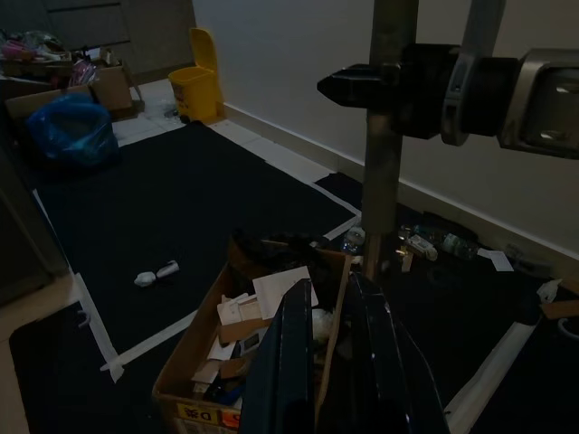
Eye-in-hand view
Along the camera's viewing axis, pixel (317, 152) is 1.406 meters out.
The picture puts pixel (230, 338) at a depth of 0.694 meters.
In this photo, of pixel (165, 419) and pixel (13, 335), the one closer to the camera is pixel (165, 419).
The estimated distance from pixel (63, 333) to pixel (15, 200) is 0.318 meters.
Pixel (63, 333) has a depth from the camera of 0.833 meters.
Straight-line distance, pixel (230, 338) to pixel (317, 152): 0.885 meters.
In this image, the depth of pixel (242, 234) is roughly 0.783 meters.
